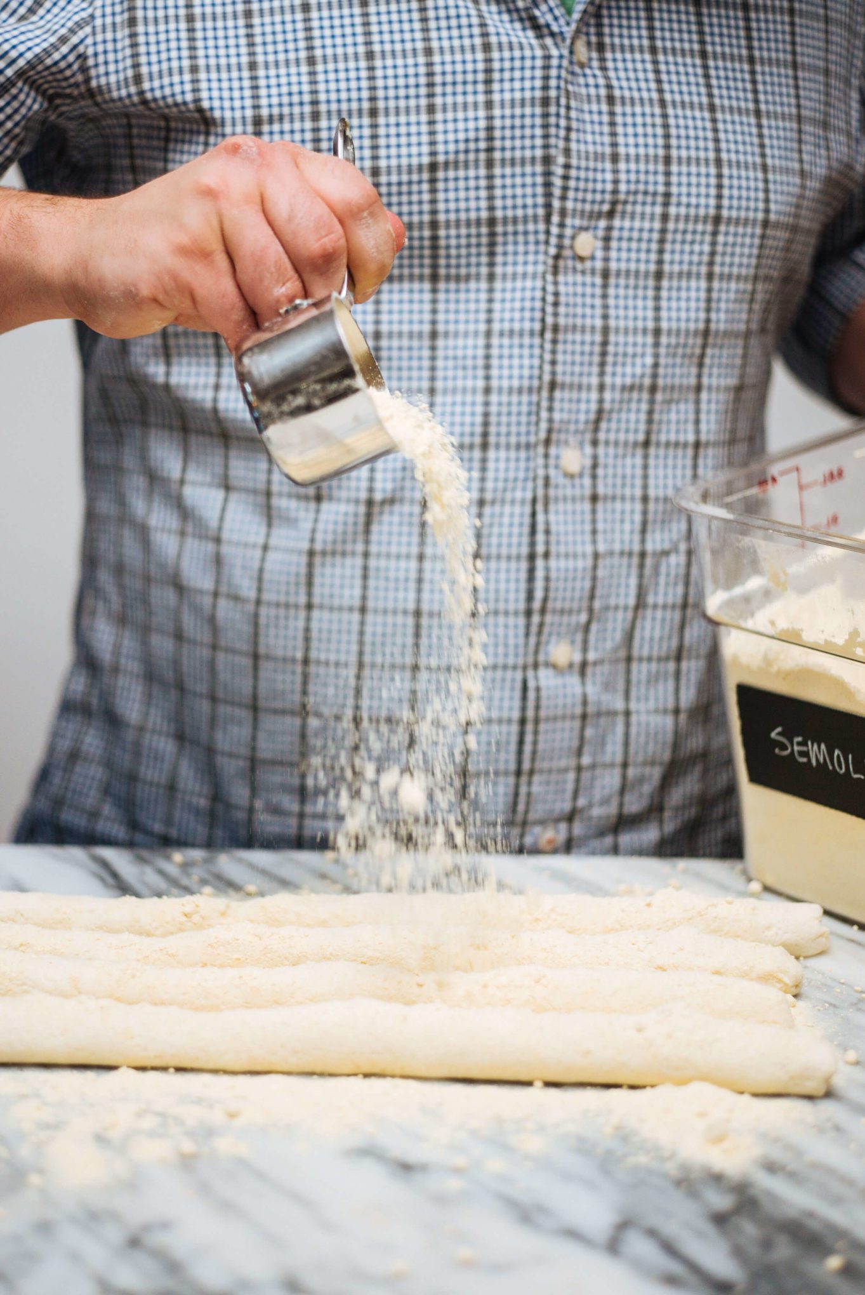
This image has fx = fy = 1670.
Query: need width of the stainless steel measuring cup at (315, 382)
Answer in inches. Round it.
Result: Around 2 inches.
